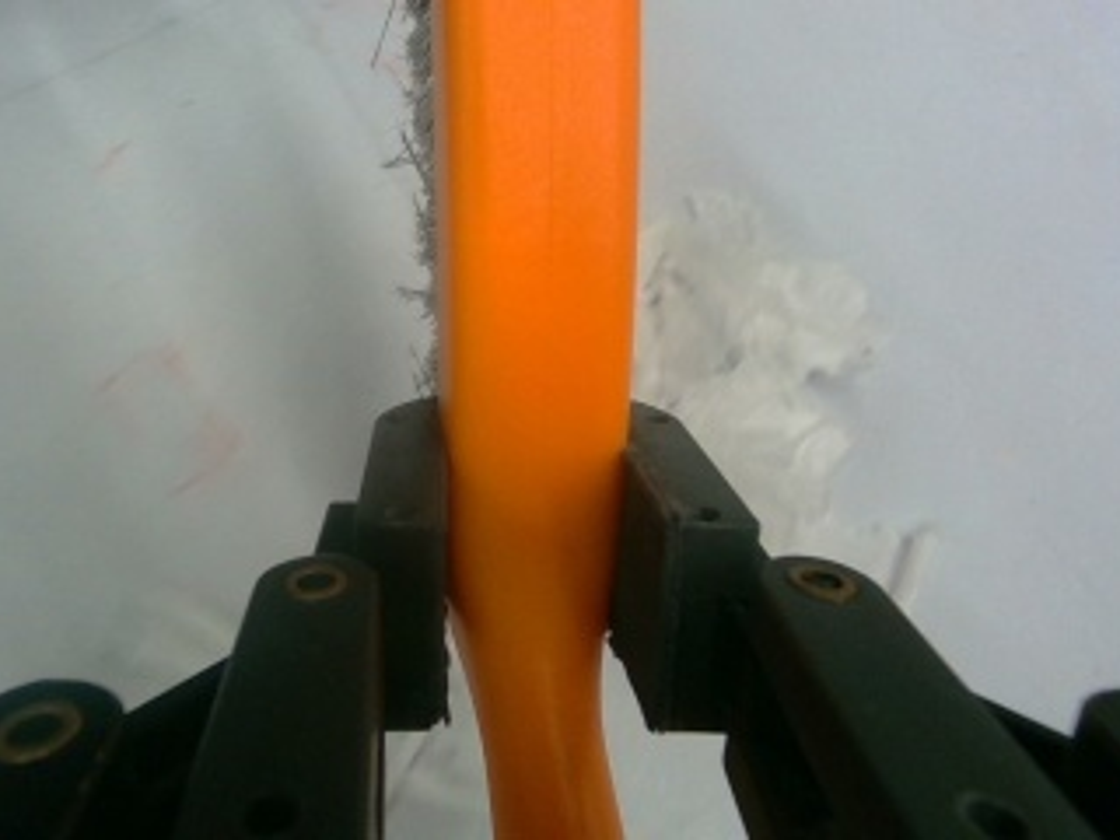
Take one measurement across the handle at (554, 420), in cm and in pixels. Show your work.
True span ~ 2.2 cm
Opposite edges: (442, 420), (628, 420)
Apparent span = 628 - 442 = 186 px
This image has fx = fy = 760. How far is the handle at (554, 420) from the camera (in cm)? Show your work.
Depth = focal length * true span / apparent span = 760 * 2.2 / 186 = 9.0 cm
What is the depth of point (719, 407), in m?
0.230
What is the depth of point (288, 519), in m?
0.224
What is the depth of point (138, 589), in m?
0.220
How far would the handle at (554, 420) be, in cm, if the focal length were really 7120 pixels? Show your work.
Depth = focal length * true span / apparent span = 7120 * 2.2 / 186 = 84.2 cm
